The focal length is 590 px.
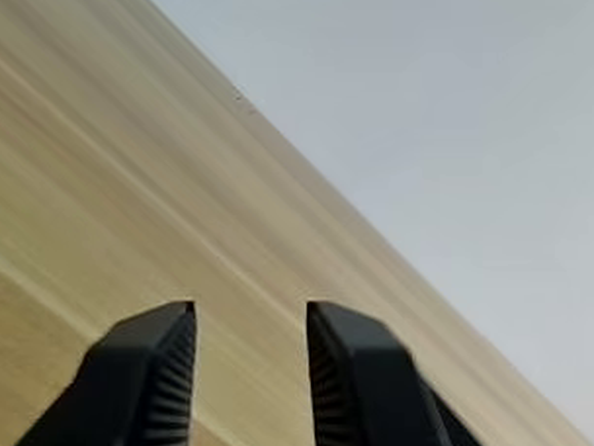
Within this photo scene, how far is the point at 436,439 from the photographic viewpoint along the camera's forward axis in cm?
6.6

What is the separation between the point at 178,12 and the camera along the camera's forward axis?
1.768 feet

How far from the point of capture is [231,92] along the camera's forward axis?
592mm

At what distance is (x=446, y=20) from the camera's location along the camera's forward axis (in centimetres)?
58.0

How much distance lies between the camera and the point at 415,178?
665mm

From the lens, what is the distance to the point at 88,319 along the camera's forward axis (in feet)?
0.598

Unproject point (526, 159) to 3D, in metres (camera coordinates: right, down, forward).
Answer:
(0.248, -0.068, 0.675)

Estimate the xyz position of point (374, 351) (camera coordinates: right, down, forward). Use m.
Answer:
(0.010, 0.017, 0.078)

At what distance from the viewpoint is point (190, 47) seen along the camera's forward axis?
56.5cm

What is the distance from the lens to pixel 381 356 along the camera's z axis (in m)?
0.077

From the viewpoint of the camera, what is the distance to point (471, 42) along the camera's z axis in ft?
1.959

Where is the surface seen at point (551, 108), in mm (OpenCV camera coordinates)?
(263, -118, 650)
